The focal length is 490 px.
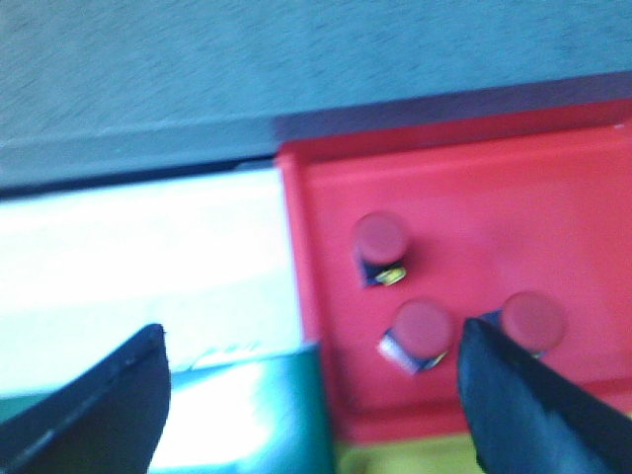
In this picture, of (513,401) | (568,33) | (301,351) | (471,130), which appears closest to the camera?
(513,401)

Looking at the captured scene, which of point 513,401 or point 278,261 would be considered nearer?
point 513,401

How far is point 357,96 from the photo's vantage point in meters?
0.350

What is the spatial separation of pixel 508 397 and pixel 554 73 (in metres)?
0.323

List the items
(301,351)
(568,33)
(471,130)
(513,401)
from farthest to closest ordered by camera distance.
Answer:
(471,130)
(568,33)
(301,351)
(513,401)

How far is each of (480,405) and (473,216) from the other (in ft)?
1.066

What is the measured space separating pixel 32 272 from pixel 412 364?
0.319m

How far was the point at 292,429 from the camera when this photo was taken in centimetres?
29.4

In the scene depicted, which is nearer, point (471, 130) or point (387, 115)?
point (387, 115)

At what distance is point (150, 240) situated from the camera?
41.7cm

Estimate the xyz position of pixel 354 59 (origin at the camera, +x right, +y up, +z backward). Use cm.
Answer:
(3.0, 12.2, -36.0)

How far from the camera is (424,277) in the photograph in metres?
0.393

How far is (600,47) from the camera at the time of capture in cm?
35.4

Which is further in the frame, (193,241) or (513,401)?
(193,241)

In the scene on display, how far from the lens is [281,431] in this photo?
0.294 m

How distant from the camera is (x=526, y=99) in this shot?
37.1 centimetres

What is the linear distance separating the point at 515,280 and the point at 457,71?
0.169 metres

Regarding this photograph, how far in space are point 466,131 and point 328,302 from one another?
0.605ft

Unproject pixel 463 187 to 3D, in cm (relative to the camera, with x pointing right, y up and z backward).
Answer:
(13.0, 3.3, -41.9)

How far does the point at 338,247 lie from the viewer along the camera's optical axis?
406 mm

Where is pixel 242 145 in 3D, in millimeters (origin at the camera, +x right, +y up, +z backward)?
(-56, 64, -390)

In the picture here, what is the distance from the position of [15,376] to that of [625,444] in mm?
428

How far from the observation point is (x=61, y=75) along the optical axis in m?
0.365
